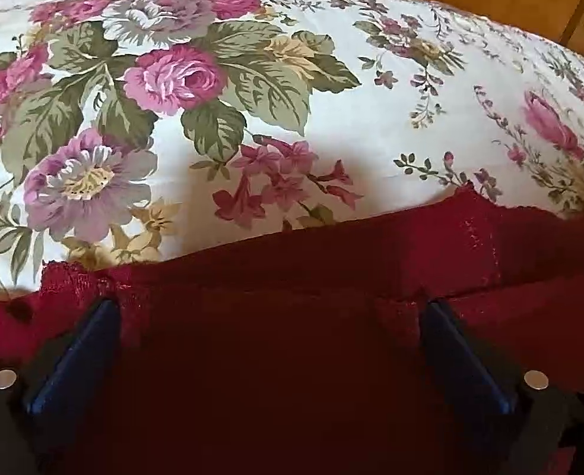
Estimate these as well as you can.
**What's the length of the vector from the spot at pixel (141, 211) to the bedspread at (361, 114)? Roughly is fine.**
12 cm

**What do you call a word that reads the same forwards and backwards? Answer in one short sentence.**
It is called a palindrome.

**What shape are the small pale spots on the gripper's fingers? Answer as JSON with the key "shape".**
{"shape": "round"}

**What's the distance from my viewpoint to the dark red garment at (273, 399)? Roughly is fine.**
10 cm

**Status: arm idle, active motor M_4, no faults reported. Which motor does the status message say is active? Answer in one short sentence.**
The active motor is M_4.

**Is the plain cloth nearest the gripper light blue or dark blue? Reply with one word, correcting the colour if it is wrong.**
Red

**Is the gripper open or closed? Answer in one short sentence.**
The gripper is open.

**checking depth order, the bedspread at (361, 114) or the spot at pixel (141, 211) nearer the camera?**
The spot at pixel (141, 211)

